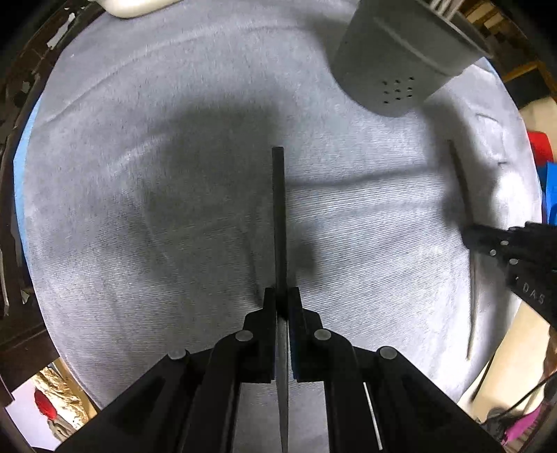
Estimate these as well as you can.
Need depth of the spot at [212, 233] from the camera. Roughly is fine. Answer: roughly 0.13 metres
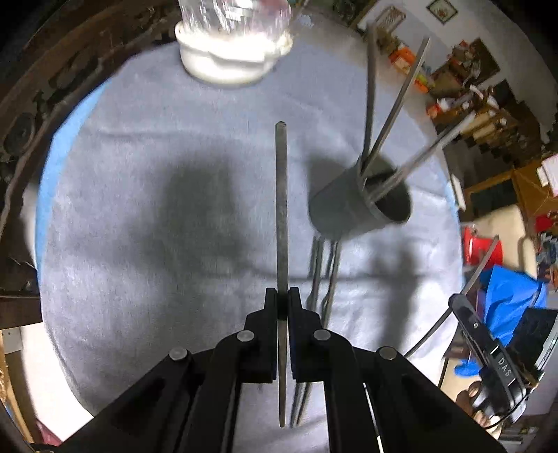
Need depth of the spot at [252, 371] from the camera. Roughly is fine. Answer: roughly 0.07 metres
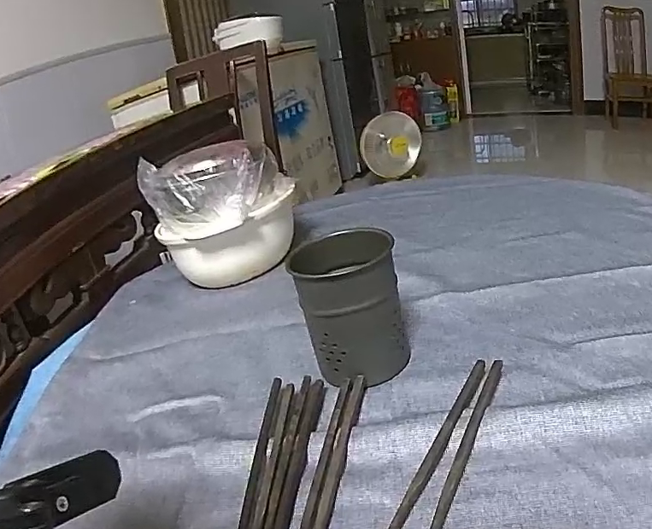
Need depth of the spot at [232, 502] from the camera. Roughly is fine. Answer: roughly 0.31 metres
